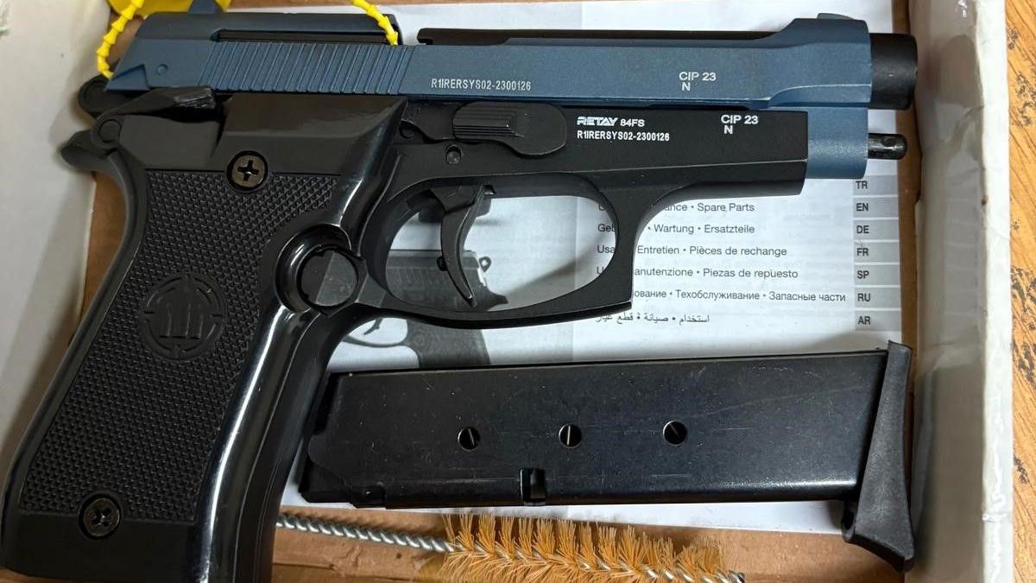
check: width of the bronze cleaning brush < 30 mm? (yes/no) yes
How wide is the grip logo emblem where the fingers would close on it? 18 mm
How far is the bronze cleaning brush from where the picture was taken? 230 mm
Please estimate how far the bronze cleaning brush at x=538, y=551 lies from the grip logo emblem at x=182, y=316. 92 mm
